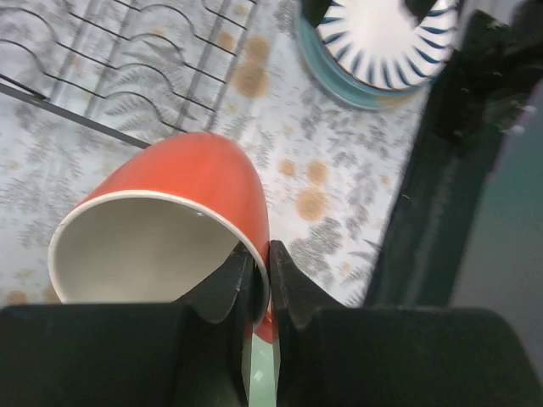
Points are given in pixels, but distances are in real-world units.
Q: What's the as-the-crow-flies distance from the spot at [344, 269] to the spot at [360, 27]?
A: ~0.308 meters
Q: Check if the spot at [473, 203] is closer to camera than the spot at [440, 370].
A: Nope
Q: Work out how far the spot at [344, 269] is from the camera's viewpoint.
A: ~0.433 meters
